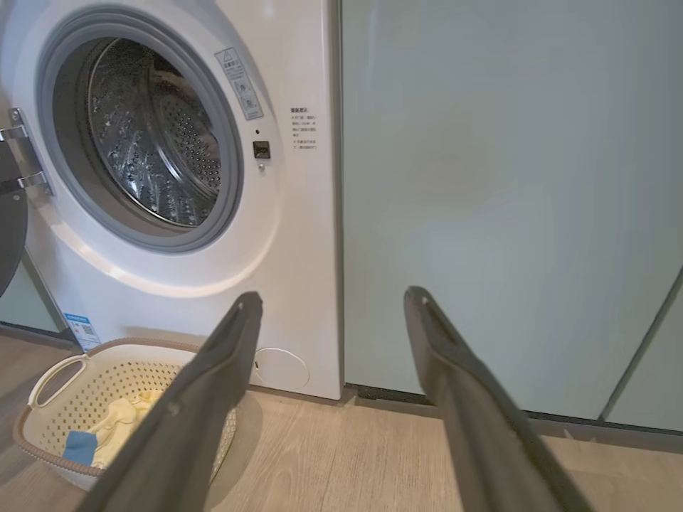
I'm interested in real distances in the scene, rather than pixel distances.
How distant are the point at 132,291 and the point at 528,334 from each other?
0.658 m

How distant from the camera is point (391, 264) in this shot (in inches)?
19.11

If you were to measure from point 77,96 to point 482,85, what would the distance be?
1.844 ft

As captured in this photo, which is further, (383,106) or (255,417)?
(255,417)

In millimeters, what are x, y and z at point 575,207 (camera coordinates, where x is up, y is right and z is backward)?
(56, 269, -400)

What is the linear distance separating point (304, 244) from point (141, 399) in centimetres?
45.0

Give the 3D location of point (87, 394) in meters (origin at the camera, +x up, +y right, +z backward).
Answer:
(-0.242, -0.444, -0.590)

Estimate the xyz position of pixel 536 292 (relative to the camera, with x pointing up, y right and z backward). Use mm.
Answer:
(-49, 259, -464)

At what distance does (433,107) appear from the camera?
0.376 m

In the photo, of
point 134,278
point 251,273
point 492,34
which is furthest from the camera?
point 134,278

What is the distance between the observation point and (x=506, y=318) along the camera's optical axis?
494 mm

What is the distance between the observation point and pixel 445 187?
41.7 centimetres

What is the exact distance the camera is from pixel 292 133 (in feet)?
1.368

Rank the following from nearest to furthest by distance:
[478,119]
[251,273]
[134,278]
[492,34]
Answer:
[492,34] → [478,119] → [251,273] → [134,278]

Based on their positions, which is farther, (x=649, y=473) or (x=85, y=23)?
(x=649, y=473)

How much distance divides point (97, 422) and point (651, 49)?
915 mm

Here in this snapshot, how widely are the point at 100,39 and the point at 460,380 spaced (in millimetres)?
590

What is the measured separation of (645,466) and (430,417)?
363 mm

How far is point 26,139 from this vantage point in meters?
0.516

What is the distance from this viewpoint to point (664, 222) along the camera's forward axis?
0.390 meters

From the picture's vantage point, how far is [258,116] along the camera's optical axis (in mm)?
434

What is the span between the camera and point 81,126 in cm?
53.6

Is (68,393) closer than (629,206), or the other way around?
(629,206)
